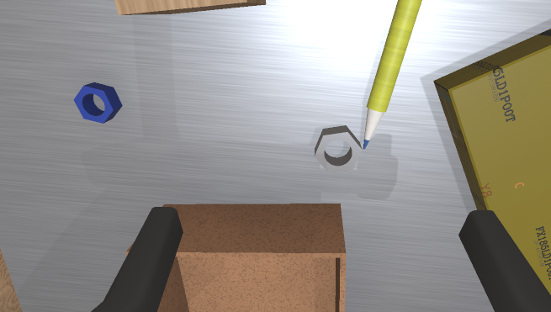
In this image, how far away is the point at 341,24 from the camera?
145mm

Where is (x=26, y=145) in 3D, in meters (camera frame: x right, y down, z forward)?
(-0.129, -0.005, 0.187)

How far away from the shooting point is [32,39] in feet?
0.539

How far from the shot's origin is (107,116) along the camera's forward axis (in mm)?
165

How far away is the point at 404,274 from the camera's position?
0.191 meters

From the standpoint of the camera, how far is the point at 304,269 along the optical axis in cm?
19.4

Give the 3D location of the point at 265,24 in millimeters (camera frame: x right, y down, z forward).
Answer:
(-4, -56, 149)

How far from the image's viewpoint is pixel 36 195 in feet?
0.651

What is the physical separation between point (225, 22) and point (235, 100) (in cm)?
3.4

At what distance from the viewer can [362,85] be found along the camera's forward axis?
0.154 meters

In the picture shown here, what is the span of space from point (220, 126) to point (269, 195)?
0.044 metres

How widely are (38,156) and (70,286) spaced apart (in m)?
0.089

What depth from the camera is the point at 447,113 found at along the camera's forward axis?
0.149 metres
